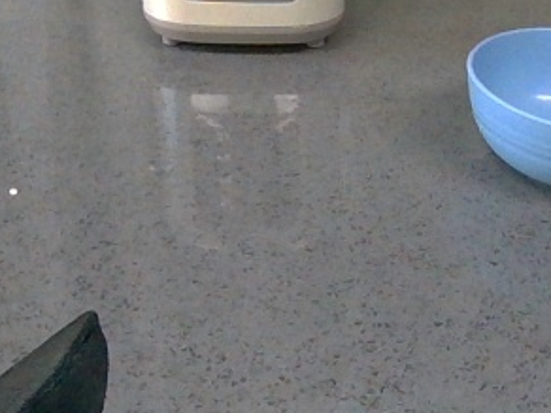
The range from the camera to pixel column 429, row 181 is 41.3 centimetres.
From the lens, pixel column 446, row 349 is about 30.9 centimetres away.
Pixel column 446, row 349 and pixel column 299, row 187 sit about 13.5 centimetres from each other.
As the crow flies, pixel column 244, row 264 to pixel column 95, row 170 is 12.0 centimetres.
